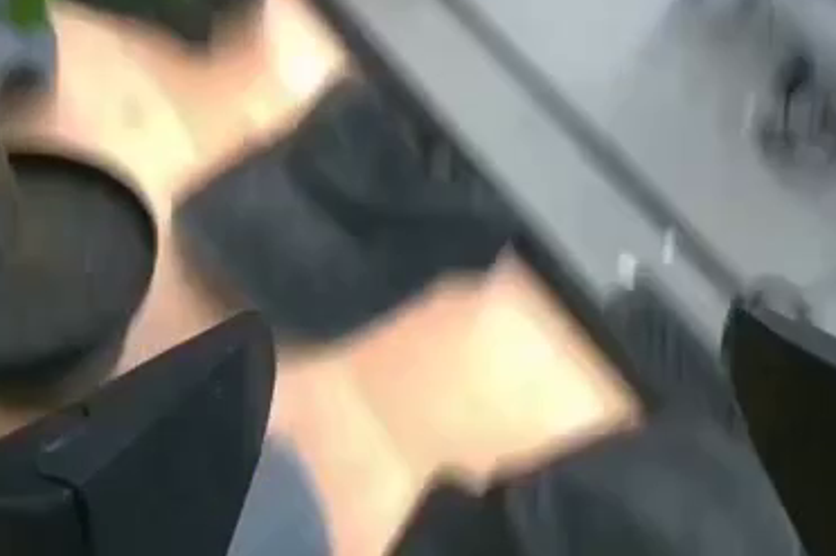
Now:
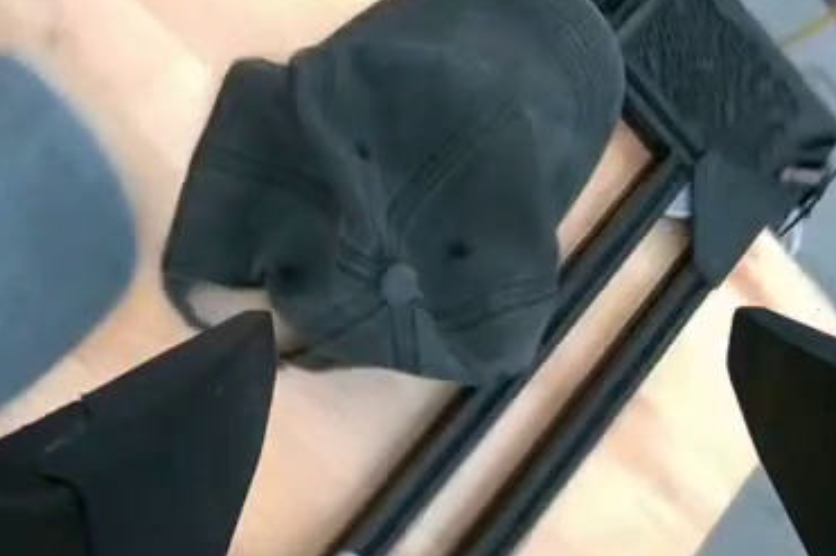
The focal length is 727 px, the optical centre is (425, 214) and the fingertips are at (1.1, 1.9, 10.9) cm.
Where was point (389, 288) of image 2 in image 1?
out of view
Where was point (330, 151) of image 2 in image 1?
[532, 553]
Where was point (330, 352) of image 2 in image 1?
out of view
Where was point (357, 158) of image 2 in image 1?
out of view
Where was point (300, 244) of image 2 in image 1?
out of view
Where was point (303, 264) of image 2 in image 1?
out of view
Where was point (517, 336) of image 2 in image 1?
out of view
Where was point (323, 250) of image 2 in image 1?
out of view
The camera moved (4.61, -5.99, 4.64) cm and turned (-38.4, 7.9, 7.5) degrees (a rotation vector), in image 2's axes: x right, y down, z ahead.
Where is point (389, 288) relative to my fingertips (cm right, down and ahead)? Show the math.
Same point in image 1: out of view, so can't triangulate
Depth ≈ 31.1 cm
Right of the camera = (x - centre x) × depth / focal length = (389 - 425) × 31.1 / 727 = -1.5 cm
Down from the camera = (y - centre y) × depth / focal length = (288 - 214) × 31.1 / 727 = 3.2 cm
Offset = (right, down, depth) - fingertips = (-1.5, 3.2, 31.1) - (1.1, 1.9, 10.9) = (-2.6, 1.3, 20.2) cm
Between the fingers? no
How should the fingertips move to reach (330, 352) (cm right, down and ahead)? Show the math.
Same point in image 1: out of view, so can't triangulate
Depth ≈ 31.4 cm
Right of the camera = (x - centre x) × depth / focal length = (330 - 425) × 31.4 / 727 = -4.1 cm
Down from the camera = (y - centre y) × depth / focal length = (352 - 214) × 31.4 / 727 = 6.0 cm
Offset = (right, down, depth) - fingertips = (-4.1, 6.0, 31.4) - (1.1, 1.9, 10.9) = (-5.2, 4.1, 20.5) cm
Between the fingers? no
